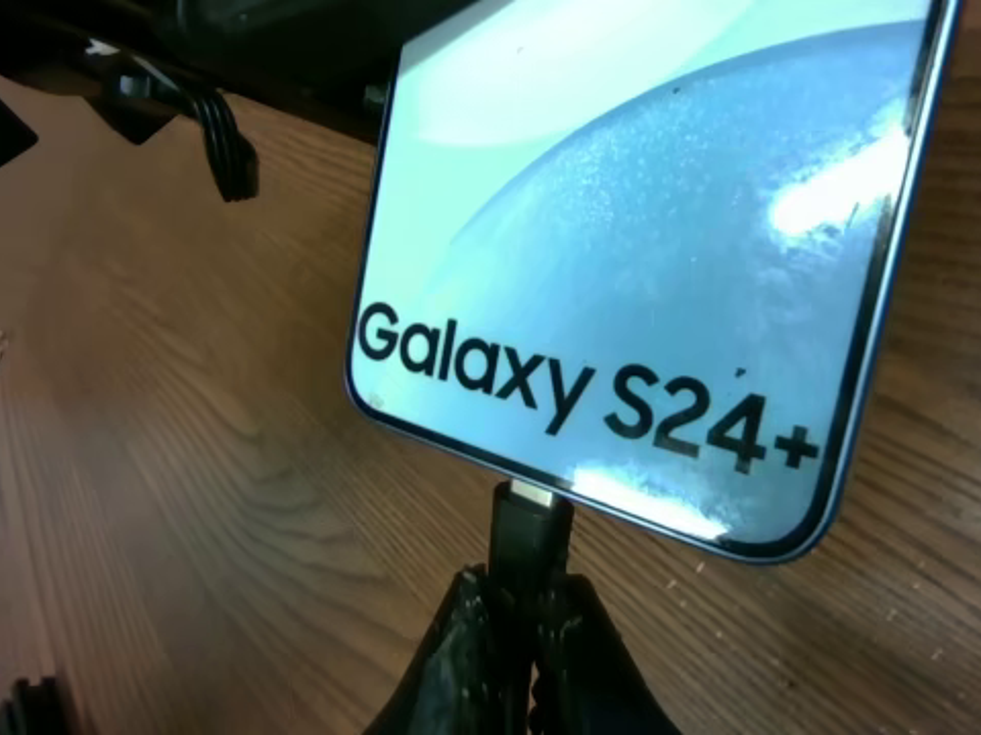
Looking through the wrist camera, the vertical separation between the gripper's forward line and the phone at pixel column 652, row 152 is 6.1 centimeters up.
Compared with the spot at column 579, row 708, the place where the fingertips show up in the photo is higher.
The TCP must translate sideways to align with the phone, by 1.3 centimeters to the right.
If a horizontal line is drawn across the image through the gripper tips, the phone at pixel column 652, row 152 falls above it.
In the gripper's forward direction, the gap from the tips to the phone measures 1.0 centimeters.
